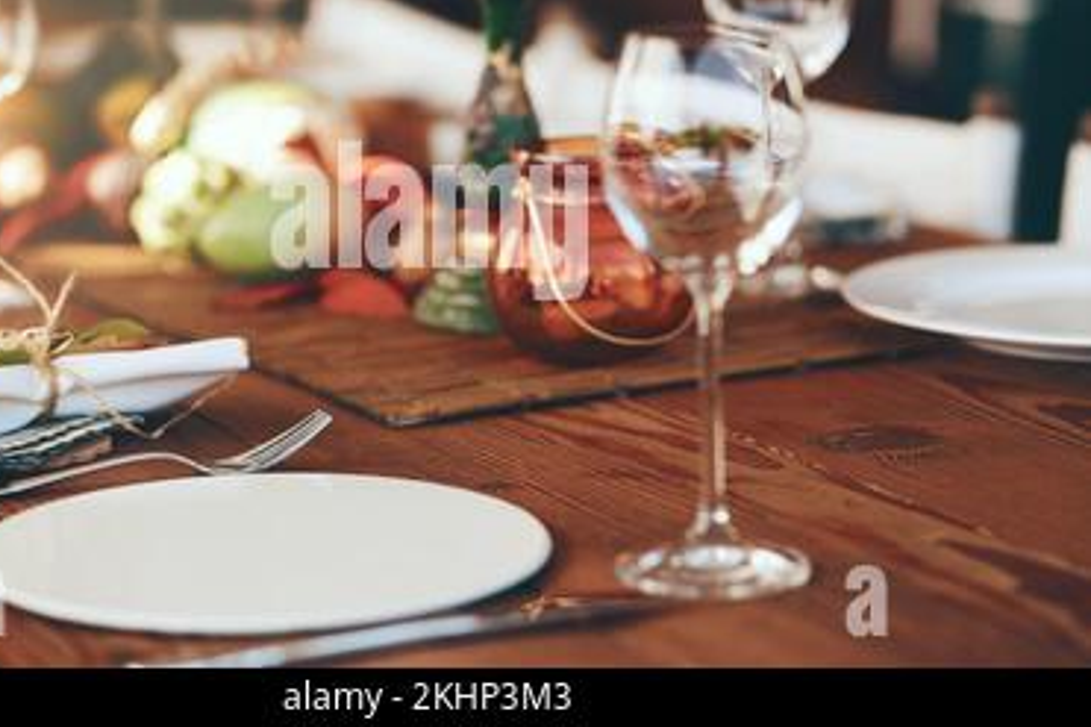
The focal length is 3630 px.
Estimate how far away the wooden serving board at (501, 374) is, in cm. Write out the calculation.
Edges: (104, 309), (925, 342)
Physical size across the view ≈ 37.2 cm
Size in pixels = sqrt((925 - 104)^2 + (342 - 309)^2) = 822 px
Depth = focal length * physical size / size in pixels = 3630 * 37.2 / 822 = 164.3 cm
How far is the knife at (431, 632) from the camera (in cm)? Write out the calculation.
Edges: (125, 666), (649, 598)
Physical size across the view ≈ 17.8 cm
Size in pixels = sqrt((649 - 125)^2 + (666 - 598)^2) = 528 px
Depth = focal length * physical size / size in pixels = 3630 * 17.8 / 528 = 122.4 cm
